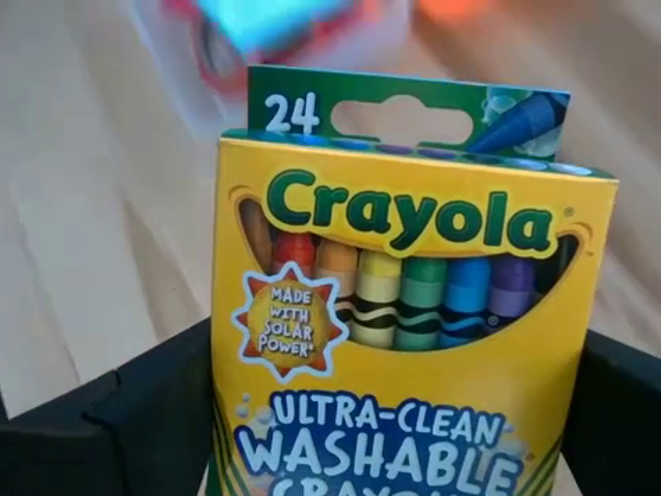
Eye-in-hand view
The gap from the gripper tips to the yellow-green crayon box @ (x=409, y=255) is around 3.8cm.
